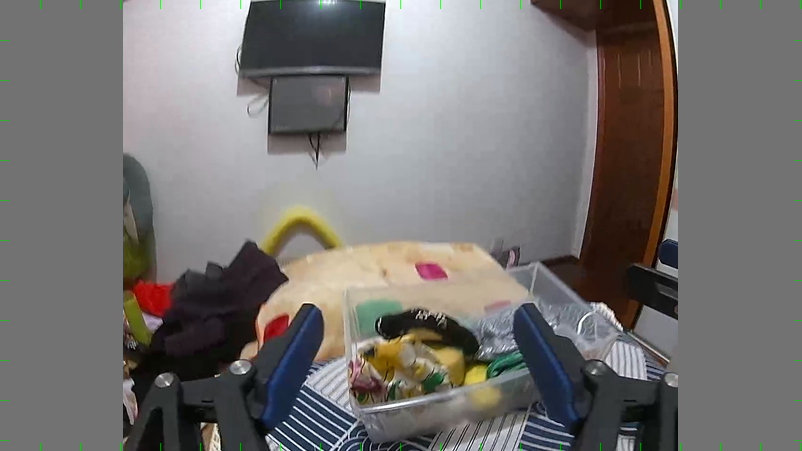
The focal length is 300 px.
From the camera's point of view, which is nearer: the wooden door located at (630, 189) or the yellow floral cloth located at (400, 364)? The yellow floral cloth.
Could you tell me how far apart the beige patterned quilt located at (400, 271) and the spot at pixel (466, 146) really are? 1.10 meters.
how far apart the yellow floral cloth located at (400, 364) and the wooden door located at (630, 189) 2.22 meters.
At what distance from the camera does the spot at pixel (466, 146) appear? 1.69 meters.
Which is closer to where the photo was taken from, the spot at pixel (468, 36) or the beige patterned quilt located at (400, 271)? The beige patterned quilt located at (400, 271).
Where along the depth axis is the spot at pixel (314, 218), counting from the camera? 1.53 meters.
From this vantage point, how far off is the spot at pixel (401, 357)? 0.21 meters.
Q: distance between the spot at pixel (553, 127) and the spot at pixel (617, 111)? 0.58 meters.
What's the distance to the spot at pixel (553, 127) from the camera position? 1.84 meters.
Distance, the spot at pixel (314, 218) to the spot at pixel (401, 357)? 1.41 meters.
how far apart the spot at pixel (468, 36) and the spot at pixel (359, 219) 1.28 meters.
